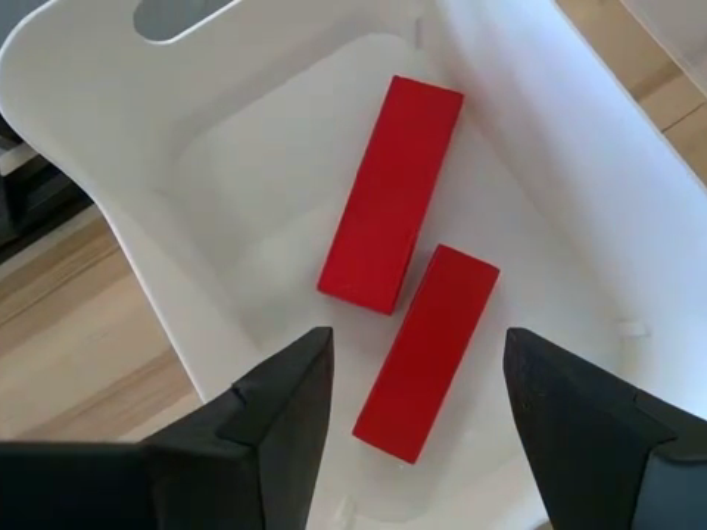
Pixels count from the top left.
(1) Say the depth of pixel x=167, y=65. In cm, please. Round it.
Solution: About 17 centimeters
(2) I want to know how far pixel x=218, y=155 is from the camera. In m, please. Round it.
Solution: About 0.21 meters
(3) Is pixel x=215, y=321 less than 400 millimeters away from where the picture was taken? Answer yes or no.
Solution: Yes
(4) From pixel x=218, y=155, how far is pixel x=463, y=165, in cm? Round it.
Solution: About 10 centimeters
